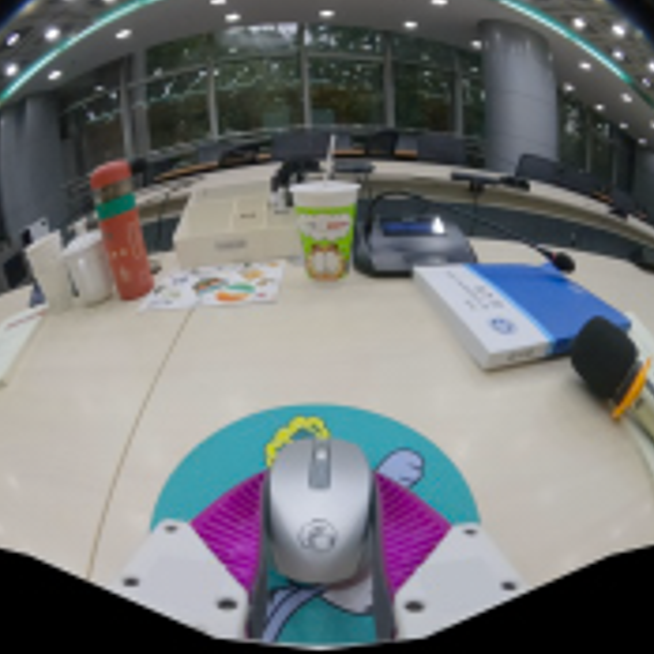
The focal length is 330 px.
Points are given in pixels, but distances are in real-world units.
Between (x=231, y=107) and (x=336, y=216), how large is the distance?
16.323 feet

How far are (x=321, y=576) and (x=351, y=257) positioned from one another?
454 mm

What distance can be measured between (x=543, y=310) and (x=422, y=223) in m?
0.259

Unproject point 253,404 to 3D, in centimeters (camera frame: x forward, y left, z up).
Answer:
(27.4, 6.3, -6.6)

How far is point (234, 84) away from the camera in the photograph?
3.734 m

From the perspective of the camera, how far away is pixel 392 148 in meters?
2.596

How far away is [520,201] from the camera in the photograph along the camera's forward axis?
1524mm

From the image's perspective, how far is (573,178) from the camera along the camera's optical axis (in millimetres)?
3022

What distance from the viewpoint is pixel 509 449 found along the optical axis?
220mm

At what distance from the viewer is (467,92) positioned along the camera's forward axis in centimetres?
401.0

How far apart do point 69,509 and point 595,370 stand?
483mm

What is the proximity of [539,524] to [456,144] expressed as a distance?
3.779 meters

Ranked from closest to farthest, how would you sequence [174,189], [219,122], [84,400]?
[84,400] → [174,189] → [219,122]

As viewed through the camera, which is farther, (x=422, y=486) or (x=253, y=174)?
(x=253, y=174)

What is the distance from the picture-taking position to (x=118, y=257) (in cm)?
41.7

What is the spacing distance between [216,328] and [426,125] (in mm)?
5495

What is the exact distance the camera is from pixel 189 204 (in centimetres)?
57.3

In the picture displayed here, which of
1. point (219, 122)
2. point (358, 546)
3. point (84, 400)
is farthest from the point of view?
point (219, 122)

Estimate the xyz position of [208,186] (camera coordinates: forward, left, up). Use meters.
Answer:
(1.464, 0.583, 0.715)

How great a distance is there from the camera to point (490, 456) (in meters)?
0.217

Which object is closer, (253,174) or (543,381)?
(543,381)

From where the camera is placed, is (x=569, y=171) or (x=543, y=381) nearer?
(x=543, y=381)

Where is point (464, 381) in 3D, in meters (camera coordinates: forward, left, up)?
(0.289, -0.130, -0.049)
